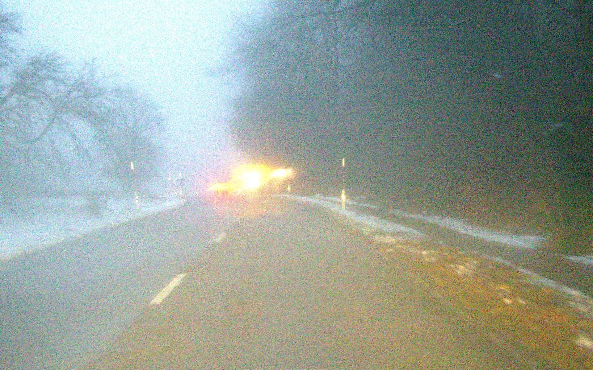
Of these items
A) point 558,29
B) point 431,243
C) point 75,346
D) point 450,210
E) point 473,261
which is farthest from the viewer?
point 450,210

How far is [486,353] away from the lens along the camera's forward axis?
31.1 ft

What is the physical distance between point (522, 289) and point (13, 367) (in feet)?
23.8

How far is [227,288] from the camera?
14.2 meters

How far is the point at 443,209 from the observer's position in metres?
44.8

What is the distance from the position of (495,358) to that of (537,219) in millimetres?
22876

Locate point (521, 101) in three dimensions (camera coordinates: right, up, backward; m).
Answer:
(5.56, 1.94, -25.95)

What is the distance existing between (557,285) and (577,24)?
1258 cm

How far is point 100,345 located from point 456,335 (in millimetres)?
3498

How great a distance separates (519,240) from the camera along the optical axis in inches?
1100

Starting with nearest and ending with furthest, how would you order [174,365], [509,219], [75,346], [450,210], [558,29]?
[174,365] < [75,346] < [558,29] < [509,219] < [450,210]

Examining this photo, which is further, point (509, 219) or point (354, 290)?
point (509, 219)

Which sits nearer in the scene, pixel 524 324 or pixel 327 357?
pixel 327 357

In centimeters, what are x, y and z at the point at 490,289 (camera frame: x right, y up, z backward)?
(256, -140, -1381)

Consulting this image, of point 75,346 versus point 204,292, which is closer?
point 75,346

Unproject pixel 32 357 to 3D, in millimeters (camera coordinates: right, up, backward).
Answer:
(-2214, -1482, -8928)

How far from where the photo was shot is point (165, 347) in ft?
31.5

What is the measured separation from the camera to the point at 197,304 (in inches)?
494

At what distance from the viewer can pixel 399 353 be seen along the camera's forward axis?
9.36 metres

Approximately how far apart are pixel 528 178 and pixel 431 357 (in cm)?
2527

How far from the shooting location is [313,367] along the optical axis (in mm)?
8665

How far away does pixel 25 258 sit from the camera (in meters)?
20.1

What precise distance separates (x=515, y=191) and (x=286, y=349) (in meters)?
24.5
